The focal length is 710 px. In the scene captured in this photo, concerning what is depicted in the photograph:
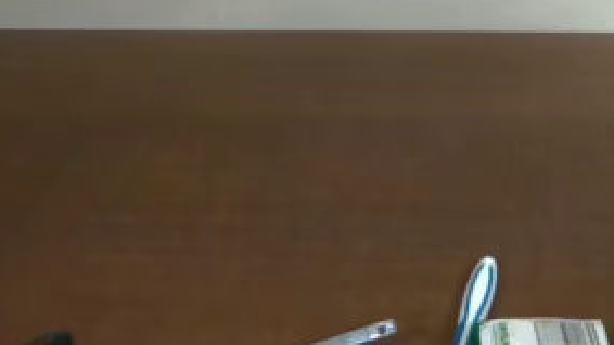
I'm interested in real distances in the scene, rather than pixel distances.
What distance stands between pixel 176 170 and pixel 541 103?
25.5cm

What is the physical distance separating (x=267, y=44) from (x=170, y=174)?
201 mm

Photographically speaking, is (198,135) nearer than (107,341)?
No

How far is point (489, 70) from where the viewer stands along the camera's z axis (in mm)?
543

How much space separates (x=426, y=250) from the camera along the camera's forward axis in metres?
0.375

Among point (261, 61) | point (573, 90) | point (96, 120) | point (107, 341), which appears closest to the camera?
point (107, 341)

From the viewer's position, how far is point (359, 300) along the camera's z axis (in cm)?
35.1

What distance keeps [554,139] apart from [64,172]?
1.040ft

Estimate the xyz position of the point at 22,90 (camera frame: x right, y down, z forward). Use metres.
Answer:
(-0.217, -0.066, 0.592)

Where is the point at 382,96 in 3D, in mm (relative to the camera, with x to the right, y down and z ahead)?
(58, -57, 523)

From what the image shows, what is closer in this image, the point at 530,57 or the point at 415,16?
the point at 530,57

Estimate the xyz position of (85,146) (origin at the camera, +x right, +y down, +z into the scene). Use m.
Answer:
(-0.145, -0.019, 0.509)

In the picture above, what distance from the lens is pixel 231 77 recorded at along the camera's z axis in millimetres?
576

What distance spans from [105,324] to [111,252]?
0.055 meters

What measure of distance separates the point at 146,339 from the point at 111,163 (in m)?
0.167

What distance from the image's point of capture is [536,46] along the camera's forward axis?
1.869 ft

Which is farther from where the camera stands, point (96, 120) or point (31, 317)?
point (96, 120)

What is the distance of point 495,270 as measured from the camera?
348 mm

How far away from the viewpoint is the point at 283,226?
0.409 m

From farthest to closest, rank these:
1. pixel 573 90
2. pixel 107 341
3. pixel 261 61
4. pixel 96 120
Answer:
1. pixel 261 61
2. pixel 96 120
3. pixel 573 90
4. pixel 107 341

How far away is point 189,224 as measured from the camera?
0.421 metres

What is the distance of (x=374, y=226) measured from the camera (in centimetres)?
39.8

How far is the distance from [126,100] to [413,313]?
312 millimetres
